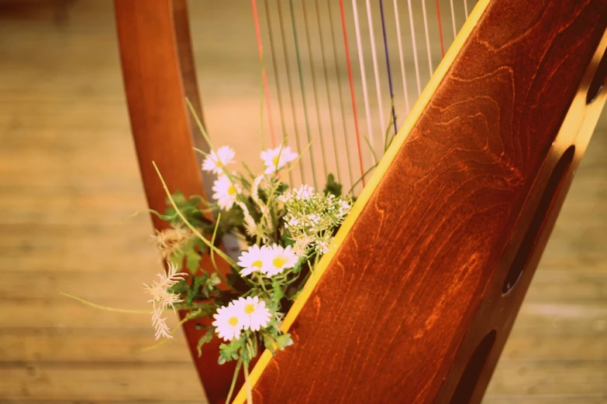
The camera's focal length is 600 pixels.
1. Kindly provide the distance between the white daisy near (x=277, y=159) and the spot at (x=346, y=310).
(A) 6.0 inches (B) 10.4 inches
(A)
2. How far does the bouquet of flowers lie from the point of view of this shot?
(A) 11.6 inches (B) 19.9 inches (C) 6.7 inches (D) 3.9 inches
(B)
3. distance camera the white daisy near (x=277, y=159)
(A) 22.2 inches (B) 44.7 inches
(A)
4. Checking: how far is the flower stem near (x=189, y=224) from my camera right now?
(A) 20.8 inches (B) 11.8 inches (C) 36.7 inches (D) 6.7 inches
(A)
5. How far do you reckon the flower stem near (x=189, y=224) is from the bouquet of flowers near (x=261, y=259)?
(A) 3.0 inches (B) 4.7 inches (C) 1.9 inches
(A)
6. How far apart, point to point, are the spot at (x=352, y=277) and the spot at (x=423, y=330)?
(A) 0.8 inches (B) 1.6 inches (C) 0.4 inches (D) 3.3 inches
(D)
7. Depth of the spot at (x=346, y=310) from the viewer?
(A) 51.2 inches (B) 21.4 inches (C) 33.1 inches
(B)
8. depth from camera for the spot at (x=423, y=330)
(A) 21.8 inches (B) 38.1 inches (C) 12.5 inches (D) 7.2 inches
(A)
